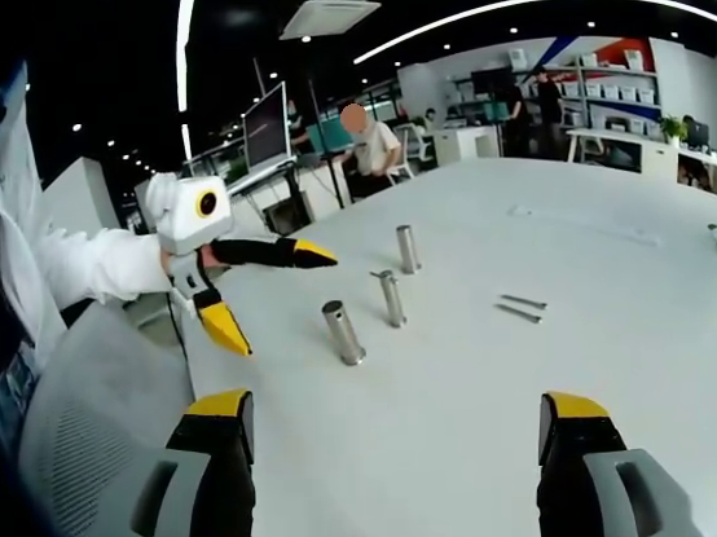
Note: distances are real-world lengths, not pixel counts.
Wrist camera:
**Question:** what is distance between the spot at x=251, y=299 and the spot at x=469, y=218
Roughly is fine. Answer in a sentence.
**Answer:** distance from the spot at x=251, y=299 to the spot at x=469, y=218 is roughly 41 centimeters

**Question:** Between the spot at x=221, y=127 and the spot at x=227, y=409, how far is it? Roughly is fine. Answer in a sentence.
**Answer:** The spot at x=227, y=409 and the spot at x=221, y=127 sit about 532 centimeters from each other.

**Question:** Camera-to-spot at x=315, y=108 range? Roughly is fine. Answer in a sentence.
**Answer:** The distance from the camera to the spot at x=315, y=108 is 168 centimeters.

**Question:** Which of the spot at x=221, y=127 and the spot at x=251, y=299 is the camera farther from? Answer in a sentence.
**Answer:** Of the spot at x=221, y=127 and the spot at x=251, y=299, the one sitting further away is the spot at x=221, y=127.

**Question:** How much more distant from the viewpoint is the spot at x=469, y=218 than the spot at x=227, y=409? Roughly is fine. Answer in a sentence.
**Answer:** Relative to the camera, the spot at x=469, y=218 is deeper than the spot at x=227, y=409 by 40 centimeters.

